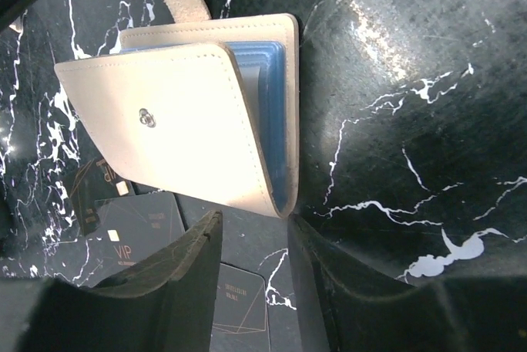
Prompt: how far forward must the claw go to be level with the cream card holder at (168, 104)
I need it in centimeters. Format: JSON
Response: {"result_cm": 2.0}

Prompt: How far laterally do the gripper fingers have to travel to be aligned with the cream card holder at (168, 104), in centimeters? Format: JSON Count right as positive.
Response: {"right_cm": -3.2}

